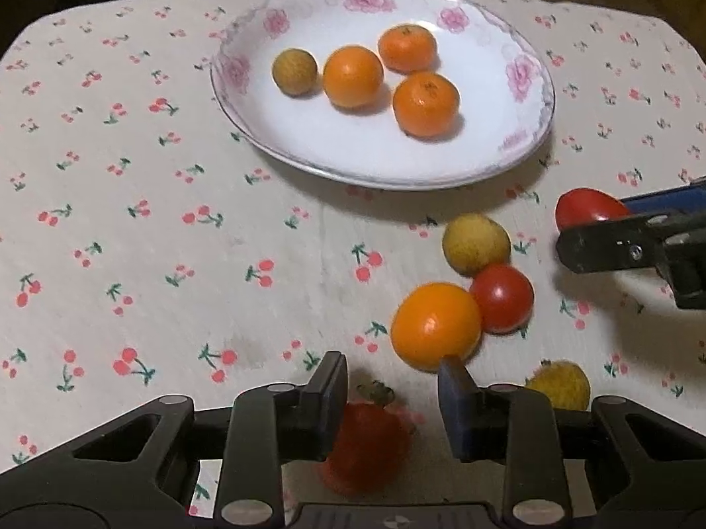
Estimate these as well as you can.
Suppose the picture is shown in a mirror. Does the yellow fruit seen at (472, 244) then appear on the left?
yes
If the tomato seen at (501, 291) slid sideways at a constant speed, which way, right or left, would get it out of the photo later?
left
